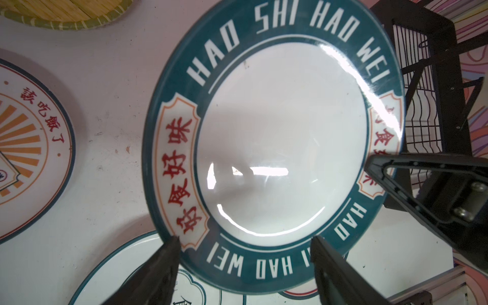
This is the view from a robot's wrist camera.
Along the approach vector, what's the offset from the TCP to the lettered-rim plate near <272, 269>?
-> 1.7 cm
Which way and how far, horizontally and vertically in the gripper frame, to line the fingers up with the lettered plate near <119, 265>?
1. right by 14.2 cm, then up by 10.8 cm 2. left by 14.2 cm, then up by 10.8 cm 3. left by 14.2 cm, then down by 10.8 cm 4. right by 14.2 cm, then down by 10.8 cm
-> 3
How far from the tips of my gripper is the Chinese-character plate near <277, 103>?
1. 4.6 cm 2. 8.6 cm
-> 2
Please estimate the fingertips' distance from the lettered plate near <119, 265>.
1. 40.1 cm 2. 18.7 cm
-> 2
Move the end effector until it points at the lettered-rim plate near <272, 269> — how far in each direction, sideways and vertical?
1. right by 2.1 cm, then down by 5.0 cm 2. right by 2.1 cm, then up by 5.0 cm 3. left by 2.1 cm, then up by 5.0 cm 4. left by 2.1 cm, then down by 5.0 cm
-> 1
